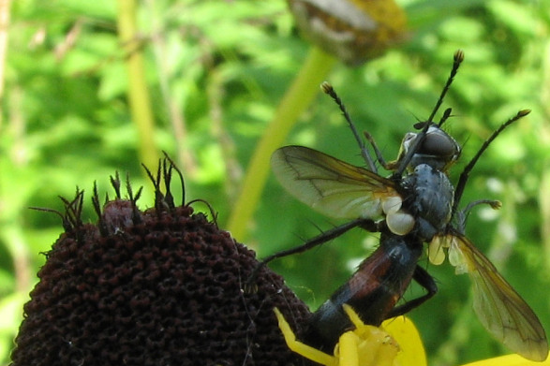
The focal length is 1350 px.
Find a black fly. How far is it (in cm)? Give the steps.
Position in the image: (405, 230)
Endpoints: (301, 146), (534, 359)
Span in pixels = sqrt((534 - 301)**2 + (359 - 146)**2) = 316 px
Physical span ~ 1.3 cm
Distance = focal length * physical span / span in pixels = 1350 * 1.3 / 316 = 5.6 cm
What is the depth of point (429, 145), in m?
0.06
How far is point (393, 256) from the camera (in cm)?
5.6
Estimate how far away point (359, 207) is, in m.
0.06
